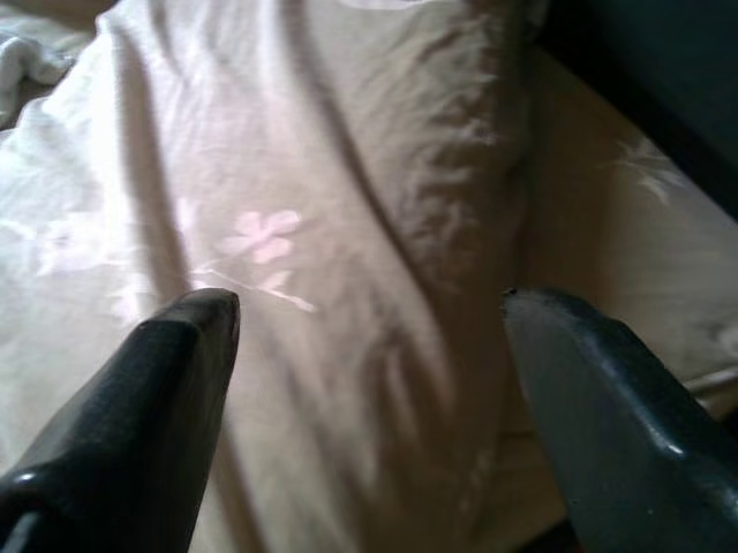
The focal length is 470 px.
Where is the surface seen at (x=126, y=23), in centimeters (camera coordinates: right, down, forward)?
(-19.1, -19.7, 36.3)

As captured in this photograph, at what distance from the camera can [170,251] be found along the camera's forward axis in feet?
0.800

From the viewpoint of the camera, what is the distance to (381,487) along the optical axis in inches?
7.08

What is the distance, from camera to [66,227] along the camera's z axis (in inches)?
10.67

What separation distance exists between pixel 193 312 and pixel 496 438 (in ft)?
0.771

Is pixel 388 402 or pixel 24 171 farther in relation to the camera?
pixel 24 171

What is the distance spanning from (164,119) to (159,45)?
0.281 ft

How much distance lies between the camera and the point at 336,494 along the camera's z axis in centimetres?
17.3

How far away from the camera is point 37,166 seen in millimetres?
305

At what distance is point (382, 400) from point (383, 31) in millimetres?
245

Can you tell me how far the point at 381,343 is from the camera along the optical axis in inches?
7.83

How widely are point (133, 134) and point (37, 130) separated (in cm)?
8.8

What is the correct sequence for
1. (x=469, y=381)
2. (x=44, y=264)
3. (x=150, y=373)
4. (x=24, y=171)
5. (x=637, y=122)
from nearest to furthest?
(x=150, y=373), (x=469, y=381), (x=44, y=264), (x=24, y=171), (x=637, y=122)

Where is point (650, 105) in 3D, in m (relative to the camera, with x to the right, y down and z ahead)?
(0.256, -0.149, 0.407)

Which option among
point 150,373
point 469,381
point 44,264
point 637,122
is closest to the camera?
point 150,373

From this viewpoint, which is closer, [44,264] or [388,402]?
[388,402]

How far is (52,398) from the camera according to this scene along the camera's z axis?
215 mm

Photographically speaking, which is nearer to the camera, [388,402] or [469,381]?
[388,402]

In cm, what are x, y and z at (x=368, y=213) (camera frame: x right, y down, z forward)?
(0.1, -2.9, 23.0)

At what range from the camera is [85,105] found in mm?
328

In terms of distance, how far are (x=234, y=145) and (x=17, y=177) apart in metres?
0.153

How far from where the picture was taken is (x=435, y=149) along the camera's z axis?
26.0cm

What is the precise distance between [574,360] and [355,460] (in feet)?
0.418
